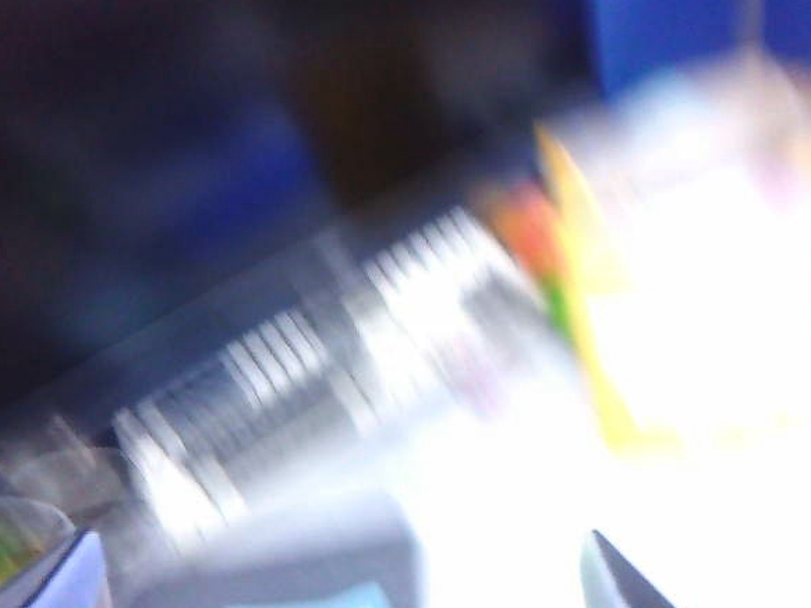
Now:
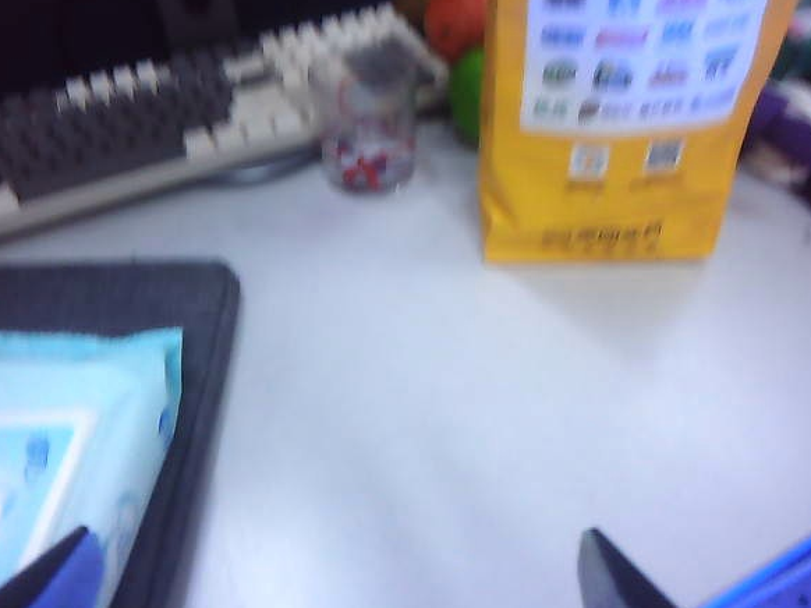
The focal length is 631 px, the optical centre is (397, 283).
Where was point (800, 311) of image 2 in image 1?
out of view
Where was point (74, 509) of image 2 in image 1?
out of view
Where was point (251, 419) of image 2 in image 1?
out of view
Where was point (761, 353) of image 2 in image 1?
out of view
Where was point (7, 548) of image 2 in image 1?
out of view
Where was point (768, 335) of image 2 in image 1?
out of view
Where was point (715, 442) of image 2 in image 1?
out of view
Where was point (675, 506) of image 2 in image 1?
out of view
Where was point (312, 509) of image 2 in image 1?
out of view
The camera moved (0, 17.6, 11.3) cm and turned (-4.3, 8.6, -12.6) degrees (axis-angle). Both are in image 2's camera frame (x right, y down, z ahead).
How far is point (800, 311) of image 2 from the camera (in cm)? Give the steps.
Same point in image 1: out of view, so can't triangulate
Depth ≈ 38.9 cm
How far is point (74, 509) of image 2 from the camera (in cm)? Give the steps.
Same point in image 1: out of view, so can't triangulate
Depth ≈ 23.9 cm
